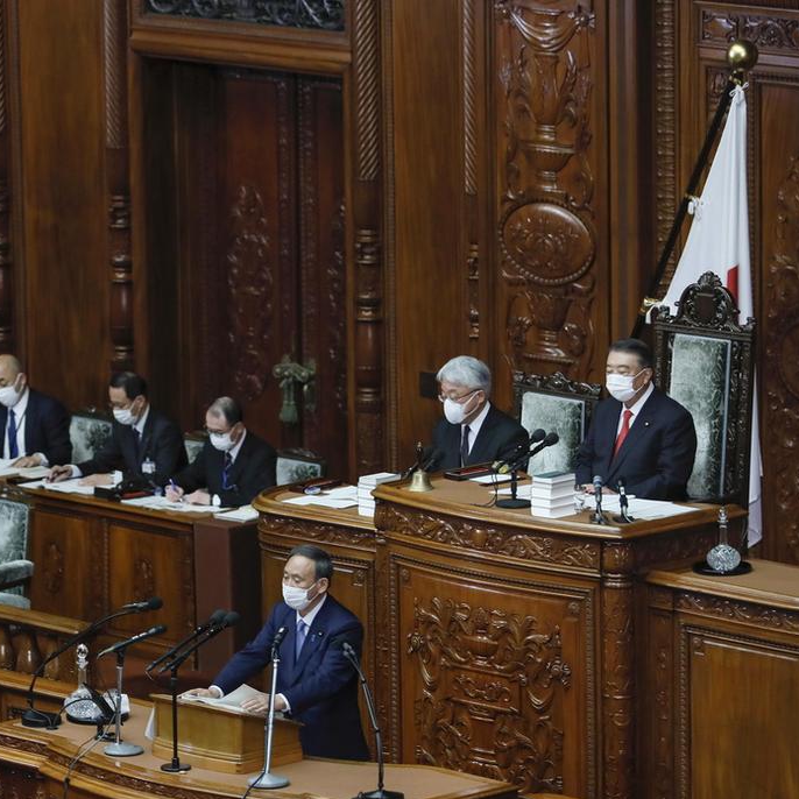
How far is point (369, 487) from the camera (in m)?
17.819
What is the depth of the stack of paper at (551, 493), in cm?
1506.1
